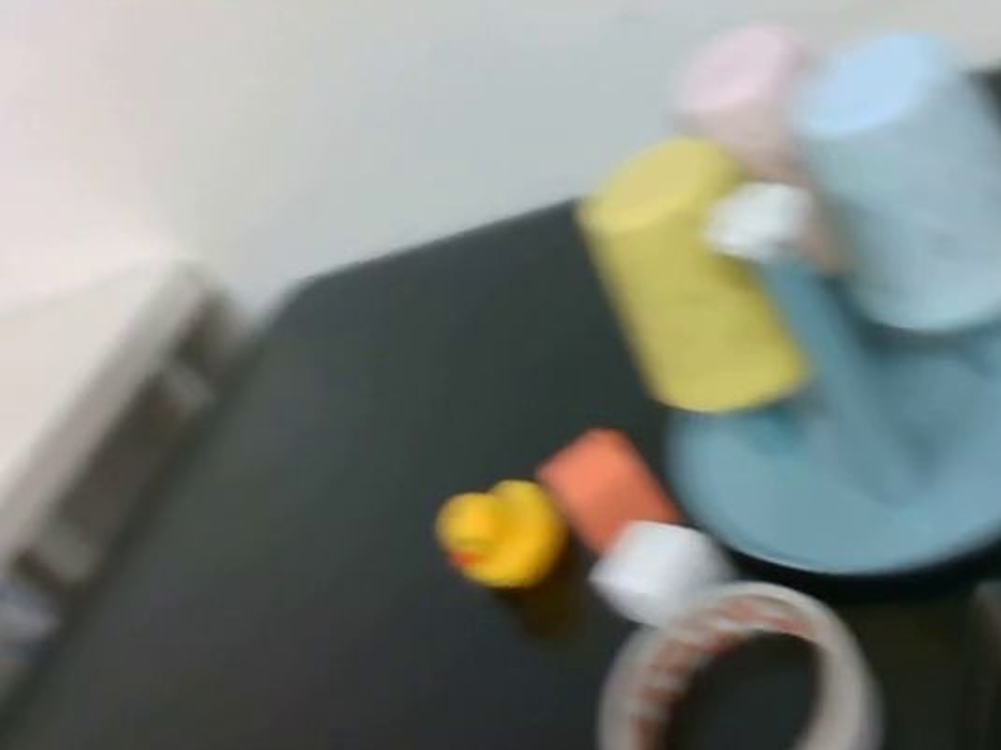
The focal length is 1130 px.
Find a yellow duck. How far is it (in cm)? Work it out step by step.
Position in the image: (500, 535)
Endpoints: (449, 555), (561, 519)
Size in pixels = √((561 − 449)² + (555 − 519)²) = 118 px
Physical size ≈ 4.8 cm
Depth = focal length × physical size / size in pixels = 1130 × 4.8 / 118 = 46.0 cm
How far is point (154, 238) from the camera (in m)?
0.848
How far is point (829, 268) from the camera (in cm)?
41.3
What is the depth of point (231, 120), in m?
0.738
